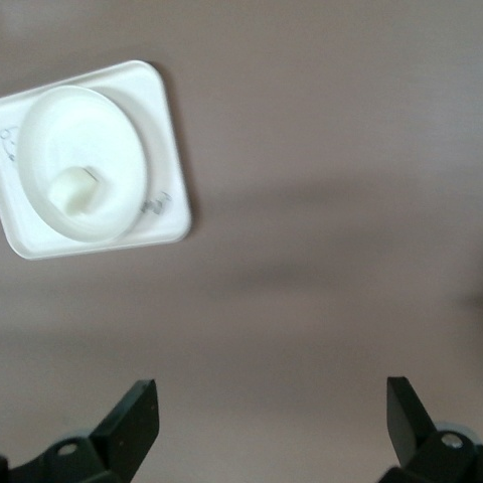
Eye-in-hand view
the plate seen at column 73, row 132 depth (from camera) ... 0.494 m
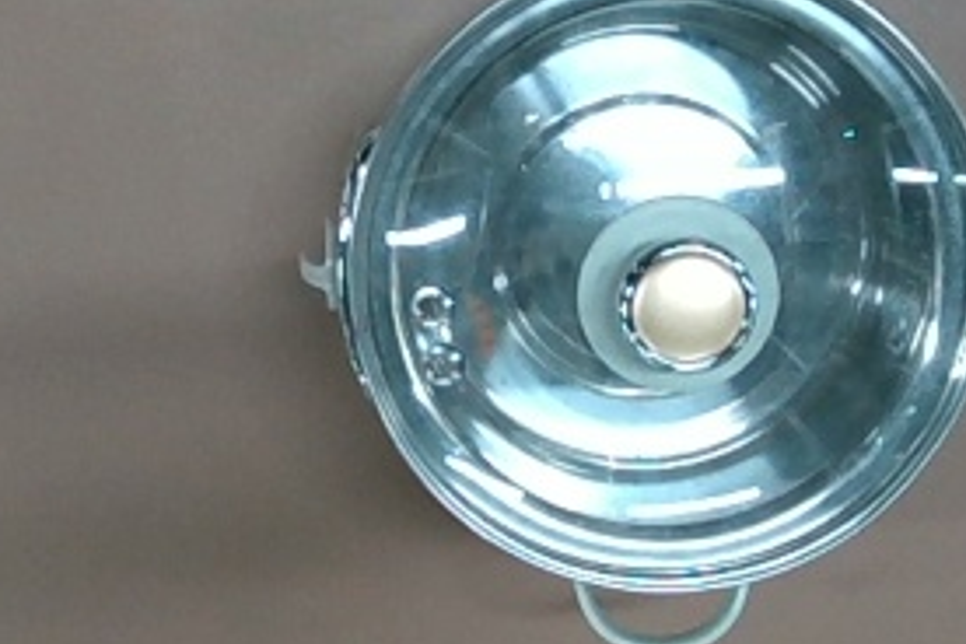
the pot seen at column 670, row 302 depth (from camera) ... 0.457 m
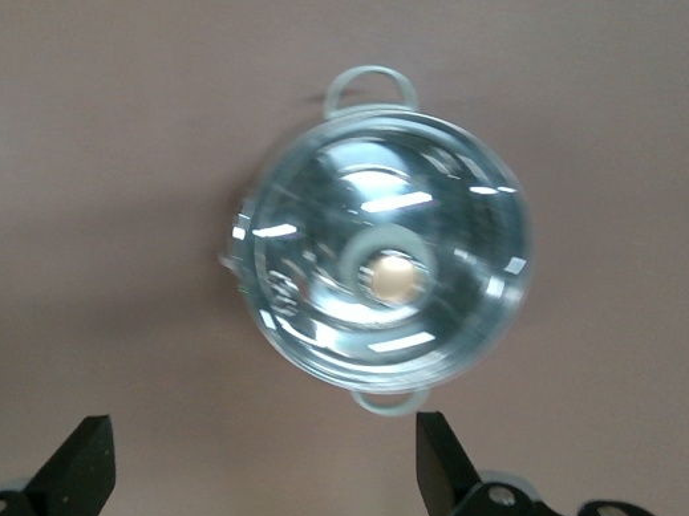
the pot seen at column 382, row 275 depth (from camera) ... 0.387 m
